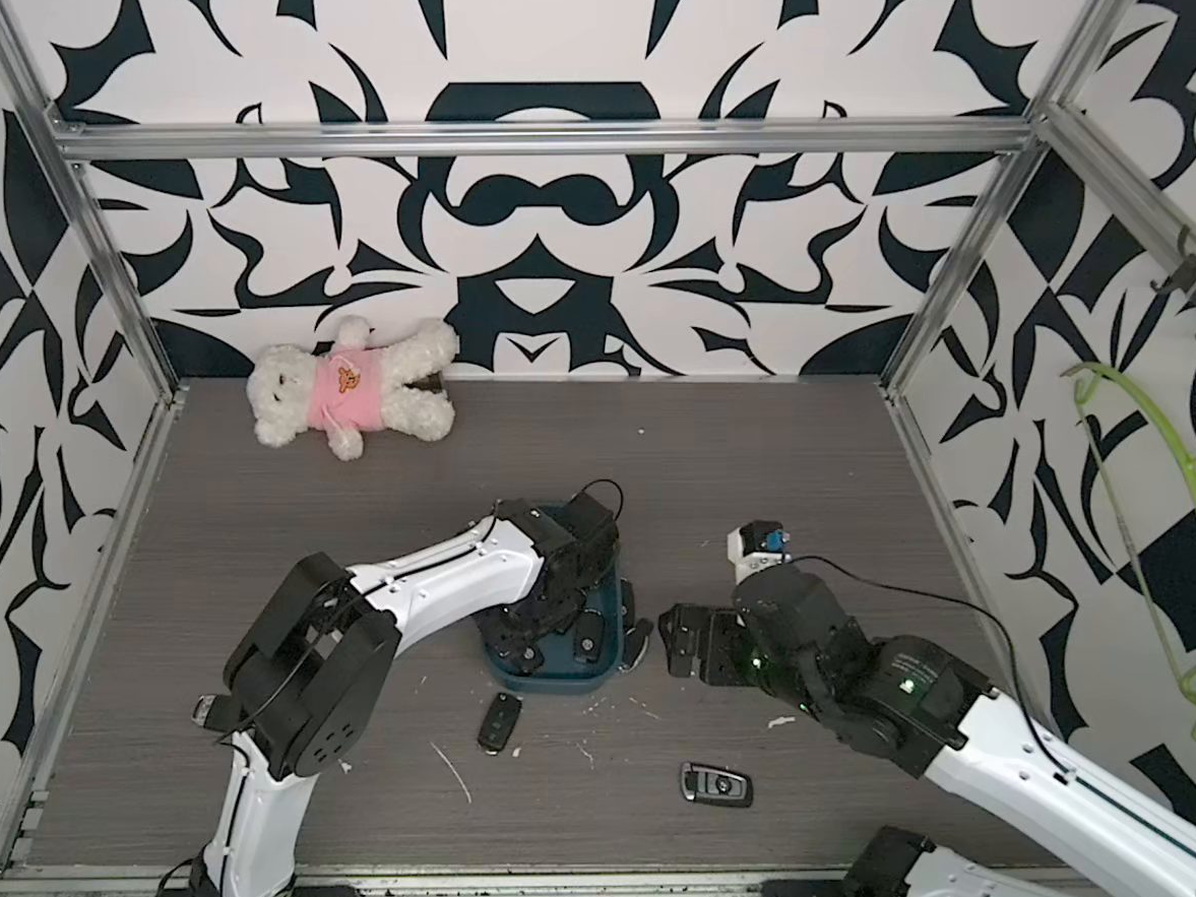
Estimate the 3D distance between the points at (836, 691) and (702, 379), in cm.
76.7
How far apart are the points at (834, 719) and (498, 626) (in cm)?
38.0
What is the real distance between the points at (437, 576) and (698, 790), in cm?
44.9
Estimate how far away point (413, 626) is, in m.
0.534
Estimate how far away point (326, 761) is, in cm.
52.1
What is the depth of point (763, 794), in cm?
84.1
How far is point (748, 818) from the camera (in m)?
0.823
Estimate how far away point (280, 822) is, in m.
0.589
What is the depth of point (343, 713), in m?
0.499
